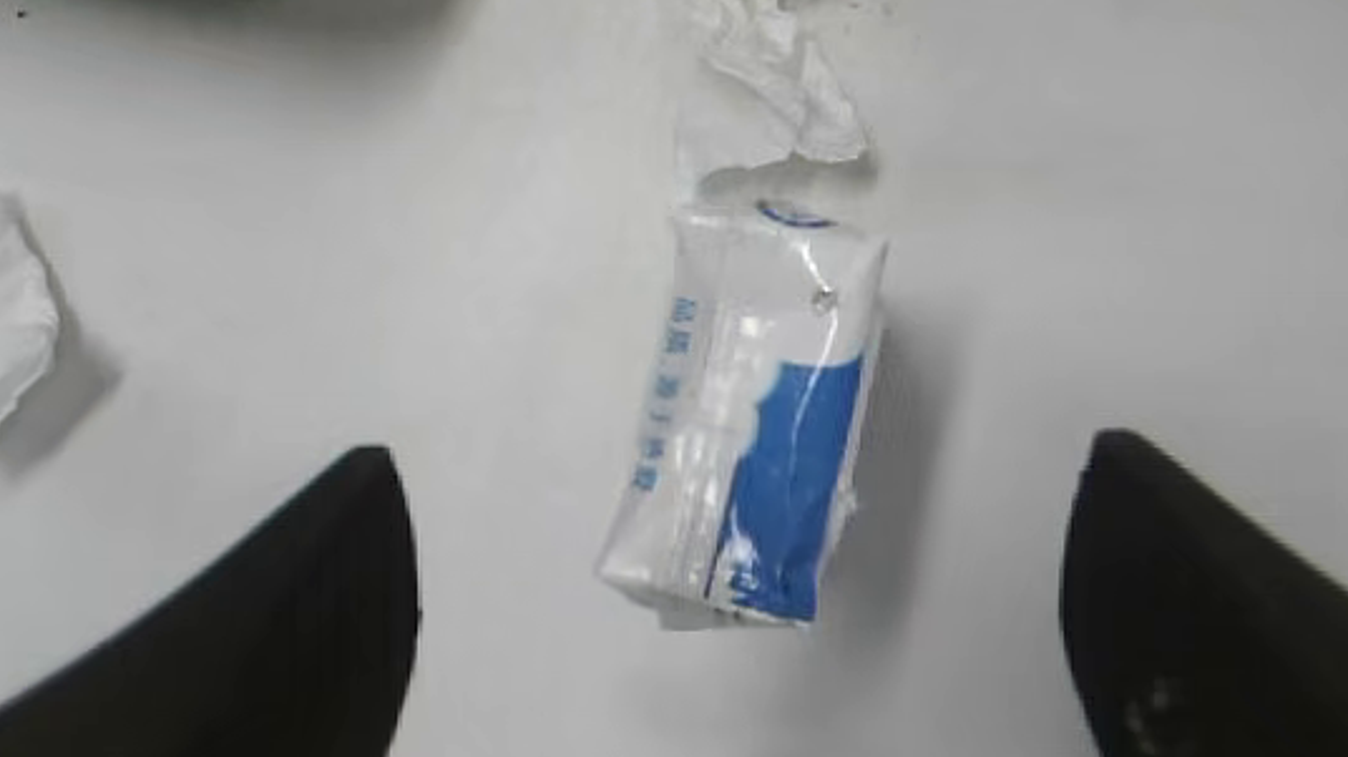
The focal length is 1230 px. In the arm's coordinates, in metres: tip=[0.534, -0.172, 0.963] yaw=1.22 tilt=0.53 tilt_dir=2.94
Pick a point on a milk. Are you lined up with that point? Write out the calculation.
Milk: at (748, 418)
Spot straight below the gripper: (778, 487)
Gap right in the picture ≈ -0.005 m
Gap up in the picture ≈ 0.011 m
Picture right, in the arm's axes = (cos(yaw), sin(yaw)) = (cos(1.22), sin(1.22)) = (0.344, 0.939)
Picture up, in the arm's axes = (-sin(yaw), cos(yaw)) = (-0.939, 0.344)
Move = gap right · picture right + gap up · picture up = -0.005 · (0.344, 0.939) + 0.011 · (-0.939, 0.344) = (-0.012, -0.001) m
Goal = tip + move = (0.534, -0.172) + (-0.012, -0.001) = (0.522, -0.173) m
Length of the move = √((-0.012)² + (-0.001)²) = 0.012 m
Lined up (within 0.02 m)? 0.012 < 0.02, so yes
